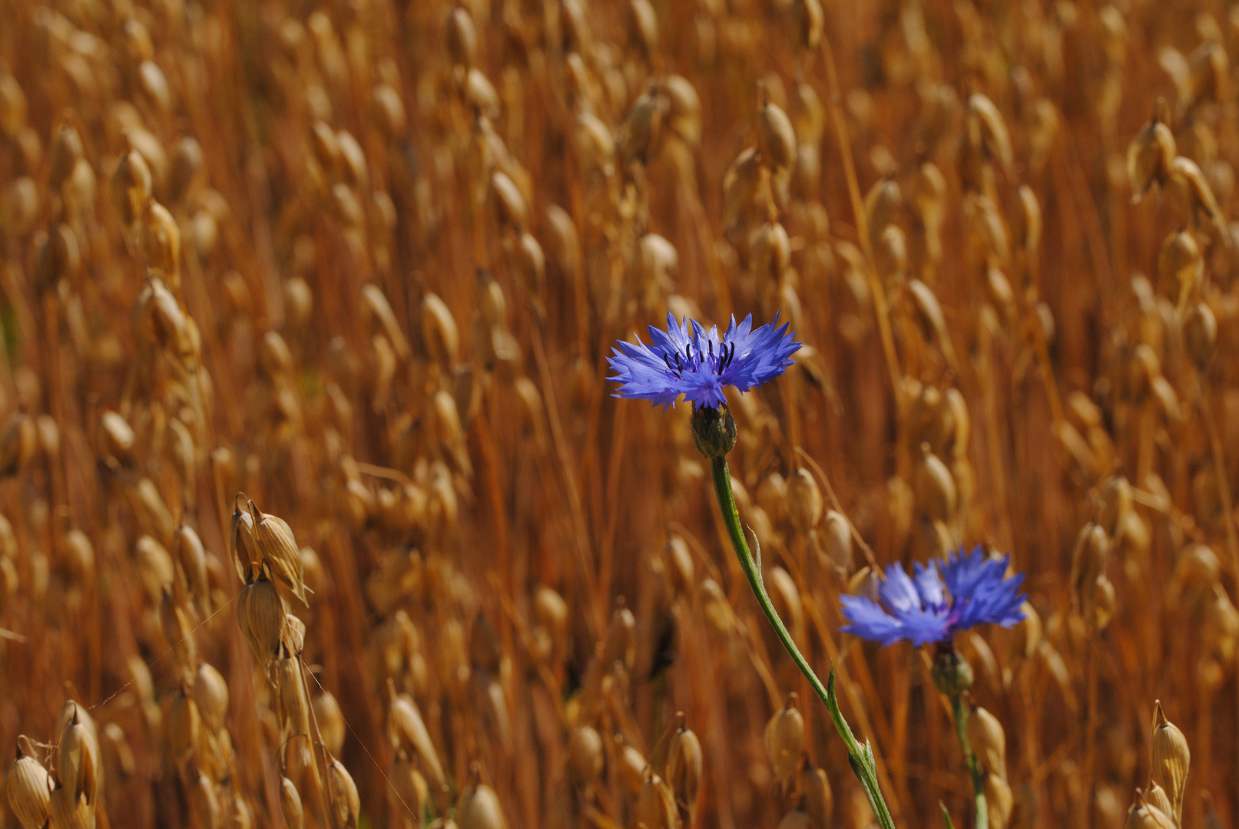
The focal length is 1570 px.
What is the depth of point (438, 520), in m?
0.391
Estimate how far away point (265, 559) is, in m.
0.271
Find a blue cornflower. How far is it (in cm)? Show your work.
Location: (701, 360)
Endpoints: (610, 378), (798, 348)
Apparent span = sqrt((798 - 610)**2 + (378 - 348)**2) = 190 px
Physical span ~ 3.3 cm
Depth = focal length * physical span / apparent span = 1570 * 3.3 / 190 = 27.3 cm
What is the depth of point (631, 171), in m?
0.378
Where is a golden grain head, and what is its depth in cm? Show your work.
Location: (1170, 760)
Endpoints: (1160, 701), (1178, 819)
Apparent span = sqrt((1178 - 1160)**2 + (819 - 701)**2) = 119 px
Physical span ~ 2.2 cm
Depth = focal length * physical span / apparent span = 1570 * 2.2 / 119 = 29.0 cm
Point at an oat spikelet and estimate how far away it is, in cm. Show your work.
Location: (279, 551)
Endpoints: (252, 501), (307, 606)
Apparent span = sqrt((307 - 252)**2 + (606 - 501)**2) = 119 px
Physical span ~ 2.1 cm
Depth = focal length * physical span / apparent span = 1570 * 2.1 / 119 = 27.7 cm
